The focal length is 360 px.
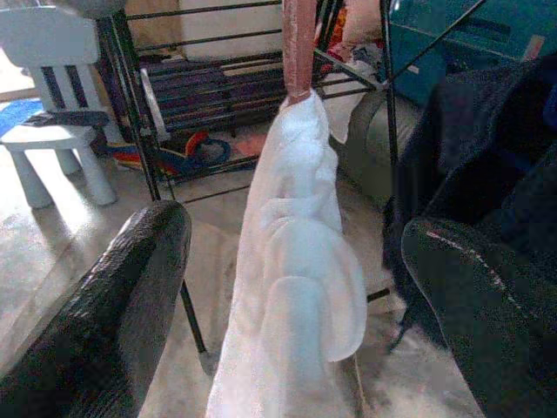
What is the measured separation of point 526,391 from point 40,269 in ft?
3.972

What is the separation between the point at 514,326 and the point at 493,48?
78.6 cm

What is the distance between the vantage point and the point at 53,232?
1.123 meters

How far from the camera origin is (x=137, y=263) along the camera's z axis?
0.068 meters

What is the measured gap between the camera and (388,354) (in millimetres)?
801

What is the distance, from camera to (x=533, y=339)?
0.059 m

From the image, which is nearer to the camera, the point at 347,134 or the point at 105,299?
the point at 105,299

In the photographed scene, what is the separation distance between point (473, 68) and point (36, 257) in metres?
1.243

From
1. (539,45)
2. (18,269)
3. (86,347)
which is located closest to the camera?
(86,347)

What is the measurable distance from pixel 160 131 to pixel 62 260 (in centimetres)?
65.0

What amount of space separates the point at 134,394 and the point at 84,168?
4.073ft

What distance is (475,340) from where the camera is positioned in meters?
0.074

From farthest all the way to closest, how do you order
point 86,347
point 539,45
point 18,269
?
point 18,269 → point 539,45 → point 86,347

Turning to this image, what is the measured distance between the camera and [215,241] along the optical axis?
1.062 metres

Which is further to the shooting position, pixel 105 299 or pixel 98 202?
pixel 98 202

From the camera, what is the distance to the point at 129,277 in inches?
2.56

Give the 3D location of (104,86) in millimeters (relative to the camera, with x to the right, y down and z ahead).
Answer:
(-642, -445, 1261)

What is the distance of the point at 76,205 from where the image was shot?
122.0 cm

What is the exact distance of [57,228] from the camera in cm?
113.6

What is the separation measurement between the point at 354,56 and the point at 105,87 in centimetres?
87.8

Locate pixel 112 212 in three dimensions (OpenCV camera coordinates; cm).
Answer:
(-57.4, 0.9, 118.4)

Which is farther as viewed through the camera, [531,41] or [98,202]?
[98,202]

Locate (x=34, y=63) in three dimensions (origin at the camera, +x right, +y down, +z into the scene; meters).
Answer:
(-0.805, -0.476, 1.132)
